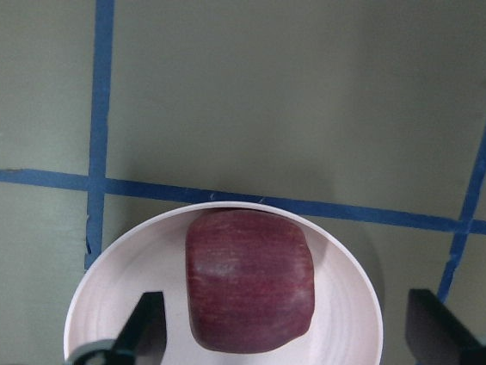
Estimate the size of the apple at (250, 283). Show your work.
Actual size ≈ 7.2 cm
Opposite edges: (247, 209), (253, 352)
Size in pixels = √((253 − 247)² + (352 − 209)²) = 143 px
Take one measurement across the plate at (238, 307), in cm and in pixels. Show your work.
Actual size ≈ 18.6 cm
Opposite edges: (70, 307), (378, 307)
Size in pixels = 378 − 70 = 308 px
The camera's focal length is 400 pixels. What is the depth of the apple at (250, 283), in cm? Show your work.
Depth = focal length × actual size / size in pixels = 400 × 7.2 / 143 = 20.1 cm
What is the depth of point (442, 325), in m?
0.12
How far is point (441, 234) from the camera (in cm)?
27.1
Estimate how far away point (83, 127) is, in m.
0.23
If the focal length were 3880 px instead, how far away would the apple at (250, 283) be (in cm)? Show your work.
Depth = focal length × actual size / size in pixels = 3880 × 7.2 / 143 = 195.4 cm
